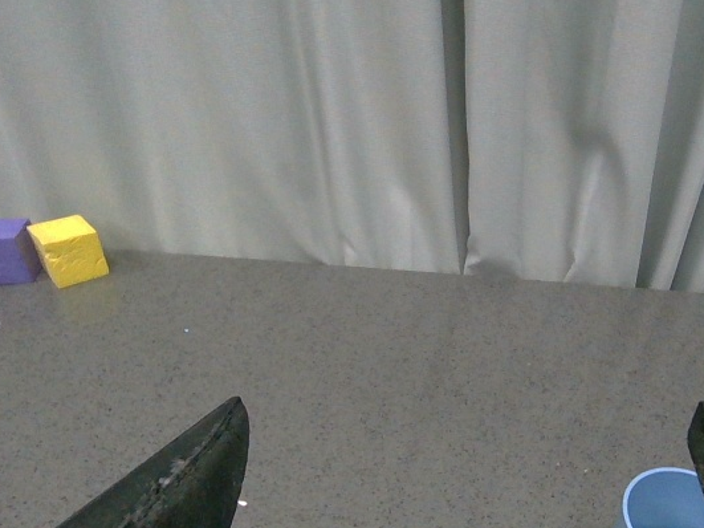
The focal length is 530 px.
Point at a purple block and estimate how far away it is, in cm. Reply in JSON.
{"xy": [15, 256], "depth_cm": 61.0}
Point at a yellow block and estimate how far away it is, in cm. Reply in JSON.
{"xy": [68, 246], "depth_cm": 61.0}
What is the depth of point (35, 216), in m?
0.68
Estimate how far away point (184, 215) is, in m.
0.68
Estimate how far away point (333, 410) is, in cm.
47.7
